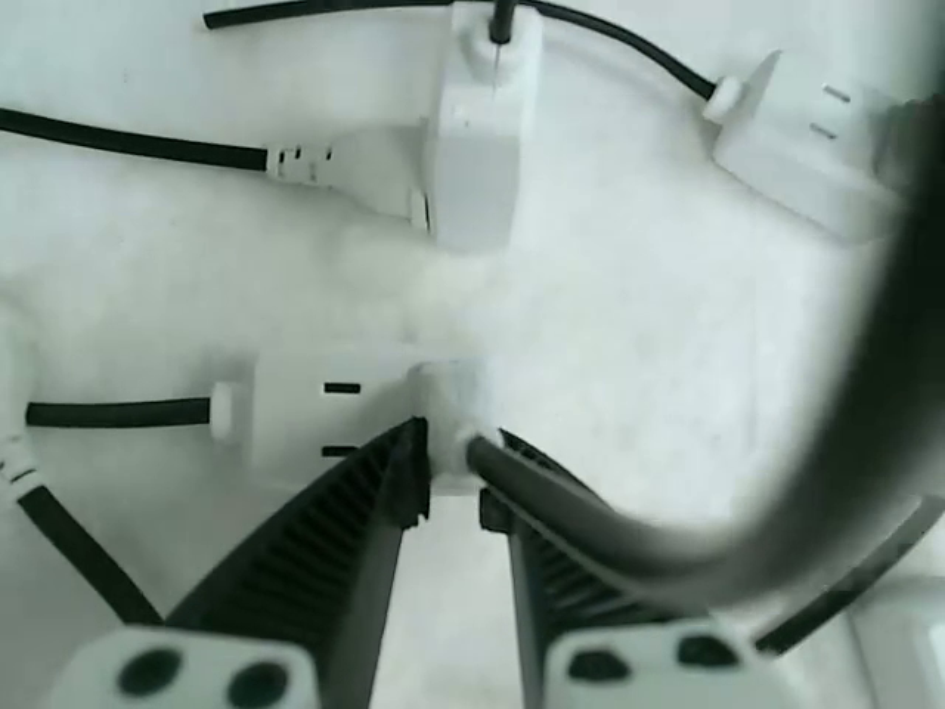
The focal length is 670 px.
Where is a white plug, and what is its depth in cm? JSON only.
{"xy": [805, 133], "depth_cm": 16.2}
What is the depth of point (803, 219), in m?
0.17
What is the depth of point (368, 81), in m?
0.16
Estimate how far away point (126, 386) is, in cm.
14.2
